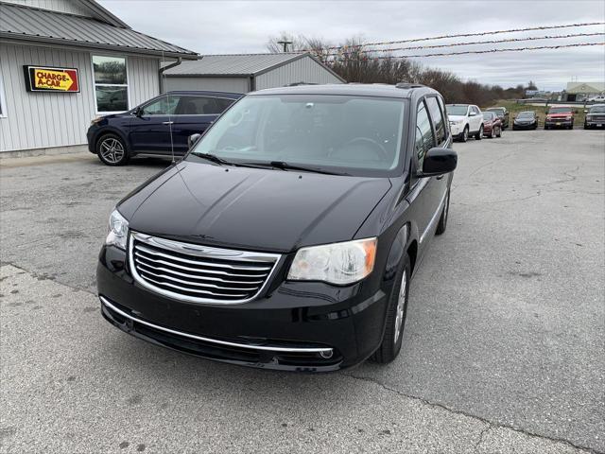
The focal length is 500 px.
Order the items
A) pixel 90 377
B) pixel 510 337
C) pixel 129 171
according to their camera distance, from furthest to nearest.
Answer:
pixel 129 171 > pixel 510 337 > pixel 90 377

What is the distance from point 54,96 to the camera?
42.5ft

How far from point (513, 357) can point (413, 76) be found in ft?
178

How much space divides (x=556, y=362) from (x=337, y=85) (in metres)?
2.90

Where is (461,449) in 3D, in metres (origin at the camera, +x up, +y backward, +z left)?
(-1.09, -2.45, -0.78)

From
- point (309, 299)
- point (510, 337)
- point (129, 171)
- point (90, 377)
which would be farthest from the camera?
point (129, 171)

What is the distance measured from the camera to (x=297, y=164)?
362 centimetres

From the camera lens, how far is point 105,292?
2959mm

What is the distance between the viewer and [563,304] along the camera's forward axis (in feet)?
13.8

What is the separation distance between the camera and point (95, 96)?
14062mm

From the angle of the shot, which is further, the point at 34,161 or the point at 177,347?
the point at 34,161

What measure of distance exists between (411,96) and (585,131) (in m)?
33.2

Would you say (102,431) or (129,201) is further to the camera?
(129,201)

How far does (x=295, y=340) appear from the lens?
250cm

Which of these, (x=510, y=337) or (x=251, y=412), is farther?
(x=510, y=337)

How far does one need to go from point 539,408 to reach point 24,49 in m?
13.3

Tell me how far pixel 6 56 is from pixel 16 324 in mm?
10505

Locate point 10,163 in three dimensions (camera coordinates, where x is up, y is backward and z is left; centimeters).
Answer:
(147, -1150, 671)

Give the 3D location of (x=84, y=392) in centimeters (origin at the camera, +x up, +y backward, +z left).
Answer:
(-94, -286, 125)

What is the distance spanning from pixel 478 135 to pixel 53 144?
732 inches

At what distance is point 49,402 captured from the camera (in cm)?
277

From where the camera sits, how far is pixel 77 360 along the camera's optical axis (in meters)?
3.18

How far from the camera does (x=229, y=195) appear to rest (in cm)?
306
